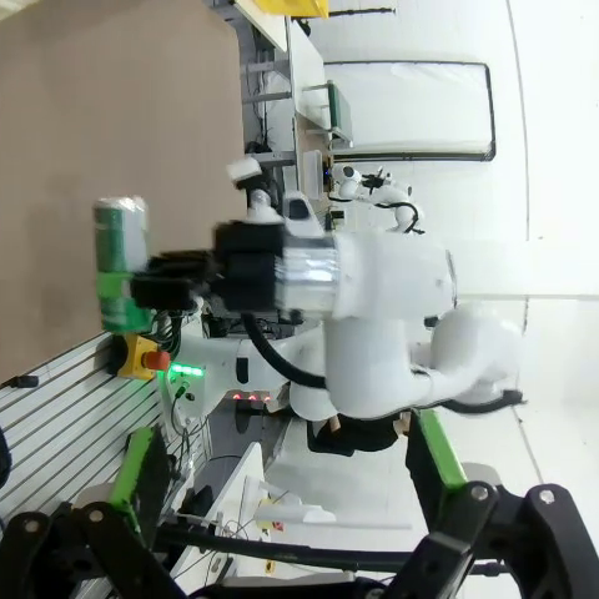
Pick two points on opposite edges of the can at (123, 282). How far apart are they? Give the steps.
Actual size ≈ 12.6 cm
Edges: (118, 197), (126, 332)
Size in pixels = √((126 − 118)² + (332 − 197)²) = 135 px
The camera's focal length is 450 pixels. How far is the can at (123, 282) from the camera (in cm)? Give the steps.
Depth = focal length × actual size ÷ size in pixels = 450 × 12.6 ÷ 135 = 42.0 cm
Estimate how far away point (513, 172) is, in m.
3.72
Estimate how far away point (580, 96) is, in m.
3.29
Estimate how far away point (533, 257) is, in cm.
383.8
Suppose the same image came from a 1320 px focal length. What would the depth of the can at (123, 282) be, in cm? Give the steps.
Depth = focal length × actual size ÷ size in pixels = 1320 × 12.6 ÷ 135 = 123.2 cm
